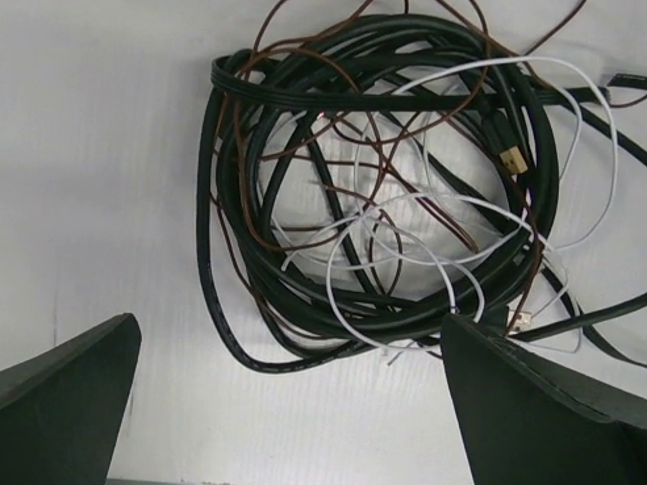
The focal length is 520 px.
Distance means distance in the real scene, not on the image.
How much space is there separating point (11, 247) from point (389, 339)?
18.8 cm

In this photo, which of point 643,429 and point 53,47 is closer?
point 643,429

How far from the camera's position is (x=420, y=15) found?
0.233 meters

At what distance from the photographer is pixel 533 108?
0.790 ft

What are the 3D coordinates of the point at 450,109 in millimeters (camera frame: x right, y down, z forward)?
(59, -62, 250)

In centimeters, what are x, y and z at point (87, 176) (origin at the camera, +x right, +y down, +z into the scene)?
(-11.4, -3.1, 23.8)

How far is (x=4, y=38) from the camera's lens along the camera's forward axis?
223 millimetres

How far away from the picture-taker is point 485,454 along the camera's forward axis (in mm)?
115

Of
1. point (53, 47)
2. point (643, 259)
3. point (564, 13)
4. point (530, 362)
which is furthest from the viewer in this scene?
point (643, 259)

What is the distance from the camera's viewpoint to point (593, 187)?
0.279m

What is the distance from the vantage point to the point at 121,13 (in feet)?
0.753

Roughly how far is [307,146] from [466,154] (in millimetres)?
81

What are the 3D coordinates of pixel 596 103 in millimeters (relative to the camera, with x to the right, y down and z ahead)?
(135, -69, 268)

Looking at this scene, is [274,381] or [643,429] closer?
[643,429]

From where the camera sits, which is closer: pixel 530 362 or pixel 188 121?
pixel 530 362

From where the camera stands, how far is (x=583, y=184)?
278 millimetres

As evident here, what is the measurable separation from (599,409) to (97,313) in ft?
0.760

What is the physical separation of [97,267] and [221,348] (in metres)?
0.075

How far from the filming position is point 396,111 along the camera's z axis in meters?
0.237

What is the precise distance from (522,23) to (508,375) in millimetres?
213

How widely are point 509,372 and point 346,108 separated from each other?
14.9 cm

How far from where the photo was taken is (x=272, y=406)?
10.72 inches

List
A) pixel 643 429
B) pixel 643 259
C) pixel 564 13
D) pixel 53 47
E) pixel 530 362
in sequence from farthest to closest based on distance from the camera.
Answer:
1. pixel 643 259
2. pixel 564 13
3. pixel 53 47
4. pixel 530 362
5. pixel 643 429
